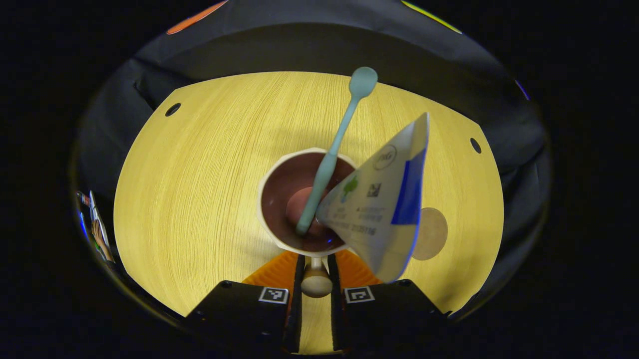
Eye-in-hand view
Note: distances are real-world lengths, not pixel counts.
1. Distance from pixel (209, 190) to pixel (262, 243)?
13.9 cm.
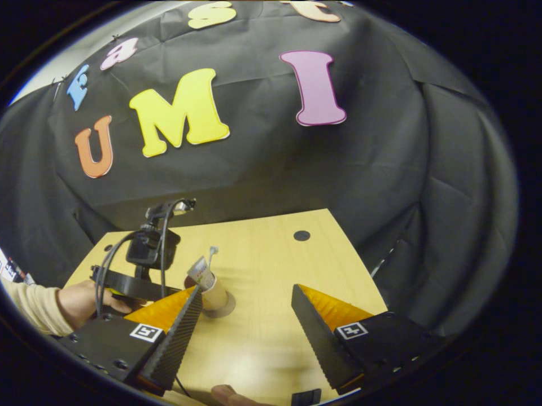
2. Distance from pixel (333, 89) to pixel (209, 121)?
41.4 cm.
